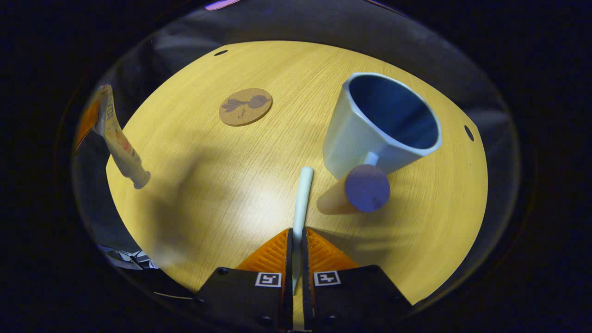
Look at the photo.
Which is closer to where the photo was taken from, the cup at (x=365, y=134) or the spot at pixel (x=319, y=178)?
The cup at (x=365, y=134).

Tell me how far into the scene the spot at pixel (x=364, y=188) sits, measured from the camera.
6.2 centimetres.

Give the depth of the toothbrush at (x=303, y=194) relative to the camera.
15.0 centimetres.

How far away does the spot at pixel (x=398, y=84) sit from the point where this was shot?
8.4 centimetres.

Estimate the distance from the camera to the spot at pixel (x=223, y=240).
14.2 centimetres.

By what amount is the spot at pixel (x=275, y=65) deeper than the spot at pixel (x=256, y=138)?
5.7 centimetres.

